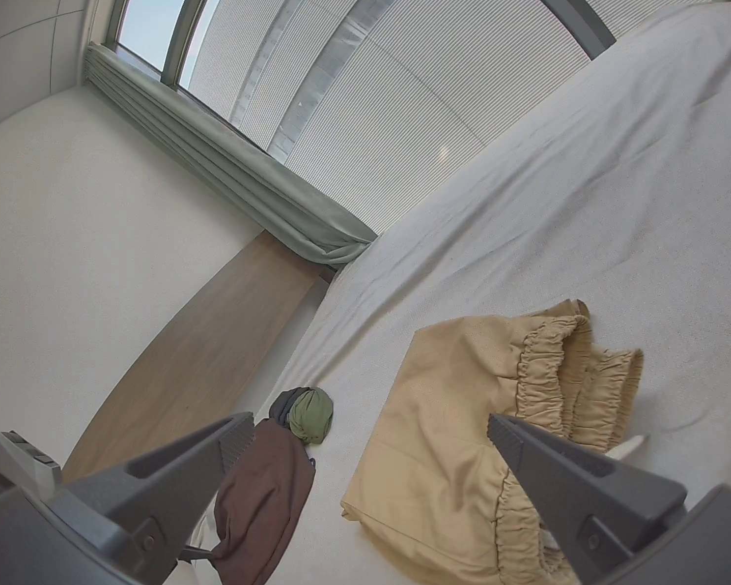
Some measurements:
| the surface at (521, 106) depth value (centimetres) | 75.8 |
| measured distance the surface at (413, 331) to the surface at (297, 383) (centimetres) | 43.8 |
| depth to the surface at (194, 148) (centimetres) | 107.5 |
